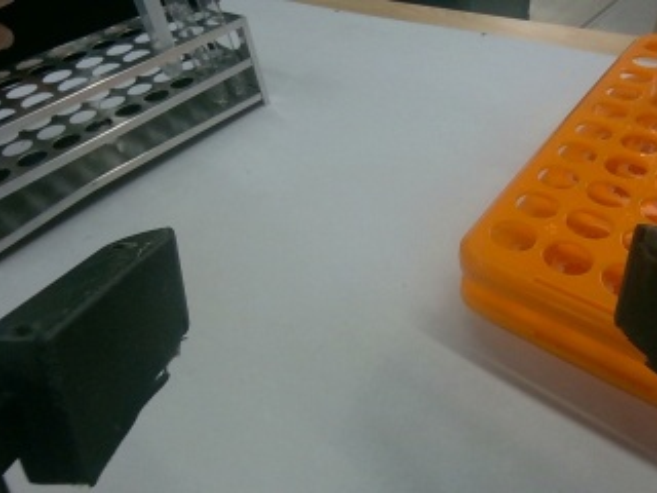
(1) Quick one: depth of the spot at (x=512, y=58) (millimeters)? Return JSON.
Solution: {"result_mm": 388}
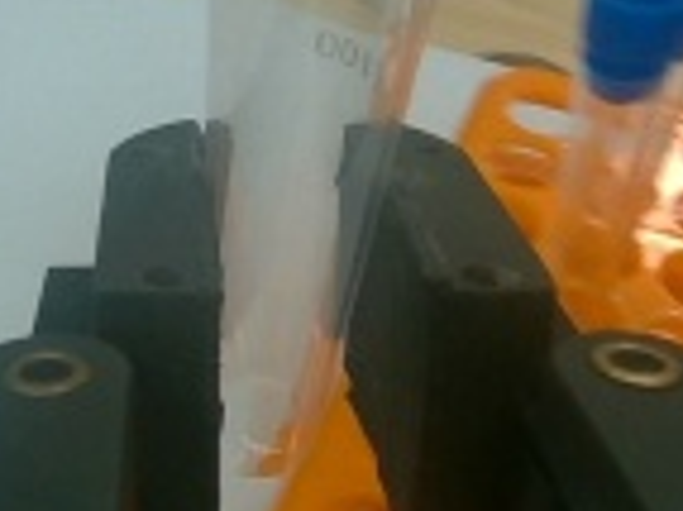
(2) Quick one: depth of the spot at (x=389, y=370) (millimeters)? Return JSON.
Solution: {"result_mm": 88}
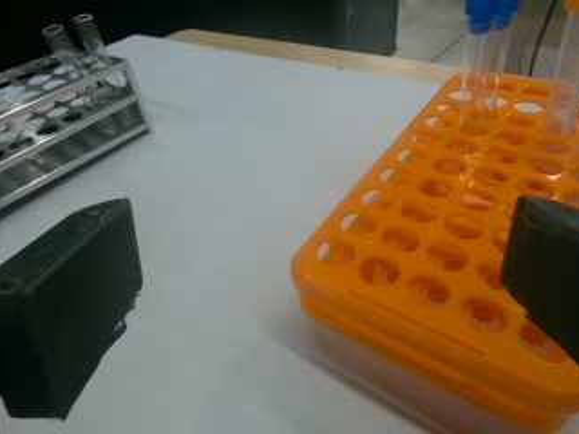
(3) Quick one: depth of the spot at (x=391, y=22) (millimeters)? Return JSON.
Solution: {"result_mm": 1894}
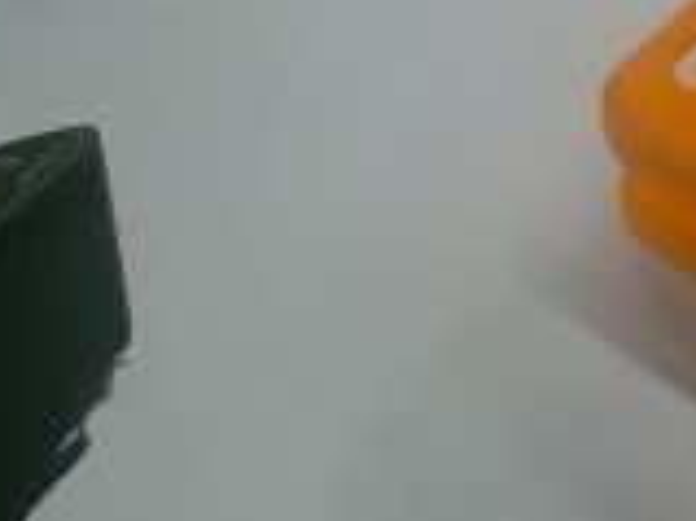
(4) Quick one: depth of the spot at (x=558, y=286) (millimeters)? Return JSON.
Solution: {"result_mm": 195}
